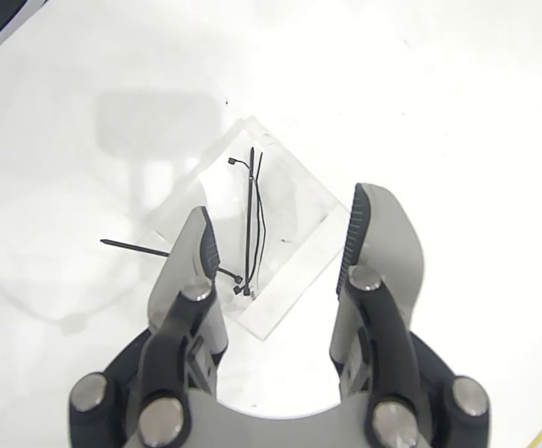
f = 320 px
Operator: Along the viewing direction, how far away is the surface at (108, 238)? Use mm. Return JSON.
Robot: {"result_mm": 196}
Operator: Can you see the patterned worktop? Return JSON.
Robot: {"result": false}
